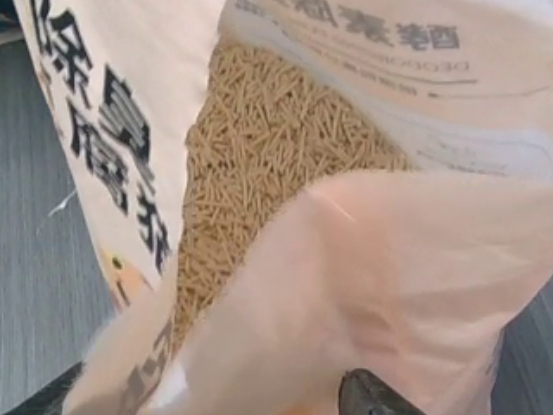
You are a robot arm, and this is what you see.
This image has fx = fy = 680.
Operator: my fingertips and the bag @ (330, 305): how far apart? Tell me briefly.
Robot: Estimated at 3.2 cm.
